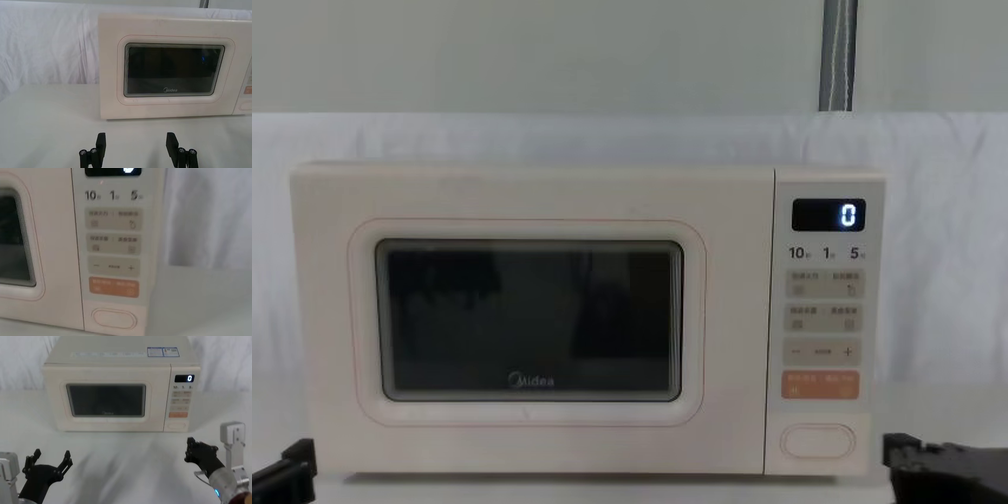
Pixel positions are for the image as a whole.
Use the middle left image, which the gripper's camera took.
the button at <112, 317> estimated length: 6 cm.
